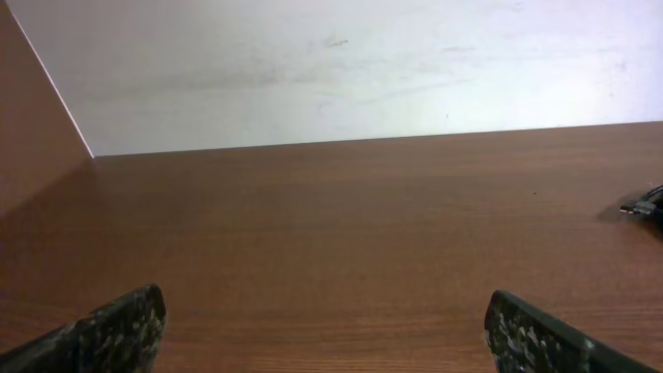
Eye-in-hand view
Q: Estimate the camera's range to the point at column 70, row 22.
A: ~55 centimetres.
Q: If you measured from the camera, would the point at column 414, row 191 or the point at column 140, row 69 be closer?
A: The point at column 414, row 191.
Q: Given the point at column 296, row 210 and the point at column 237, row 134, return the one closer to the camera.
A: The point at column 296, row 210.
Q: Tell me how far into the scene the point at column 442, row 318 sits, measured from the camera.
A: ~28 centimetres.
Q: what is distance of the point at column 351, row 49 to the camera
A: ~55 centimetres.
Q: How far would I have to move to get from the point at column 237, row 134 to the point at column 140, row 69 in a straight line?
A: ~20 centimetres.
